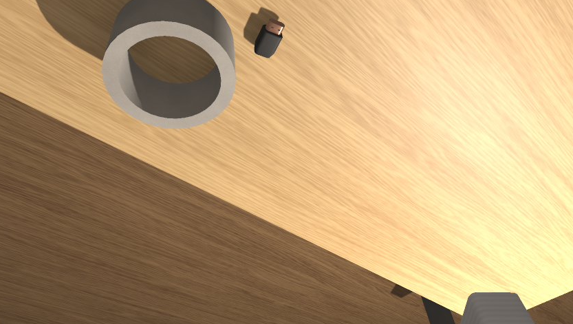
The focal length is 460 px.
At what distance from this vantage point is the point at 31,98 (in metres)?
0.403

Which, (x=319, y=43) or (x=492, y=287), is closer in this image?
(x=319, y=43)

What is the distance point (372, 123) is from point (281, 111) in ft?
0.315

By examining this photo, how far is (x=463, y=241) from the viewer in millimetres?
651

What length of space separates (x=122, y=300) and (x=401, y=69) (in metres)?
2.052

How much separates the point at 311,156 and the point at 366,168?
6.9cm

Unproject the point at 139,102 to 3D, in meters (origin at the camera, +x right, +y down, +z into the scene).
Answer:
(-0.118, -0.048, 0.367)

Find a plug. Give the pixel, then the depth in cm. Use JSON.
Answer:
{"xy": [269, 38], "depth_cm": 37.0}

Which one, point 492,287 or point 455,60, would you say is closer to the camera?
point 455,60

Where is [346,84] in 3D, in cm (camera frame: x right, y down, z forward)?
(5.6, -7.3, 42.8)

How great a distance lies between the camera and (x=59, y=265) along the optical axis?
6.165 ft

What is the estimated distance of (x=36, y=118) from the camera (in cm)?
133.3

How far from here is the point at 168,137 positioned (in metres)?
0.453

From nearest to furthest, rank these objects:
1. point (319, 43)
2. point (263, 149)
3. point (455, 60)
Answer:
point (319, 43), point (455, 60), point (263, 149)

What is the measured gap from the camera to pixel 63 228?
170.6cm

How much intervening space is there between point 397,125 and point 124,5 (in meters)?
0.282

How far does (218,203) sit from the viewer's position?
1.697 meters

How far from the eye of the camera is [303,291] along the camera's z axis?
225.2 centimetres
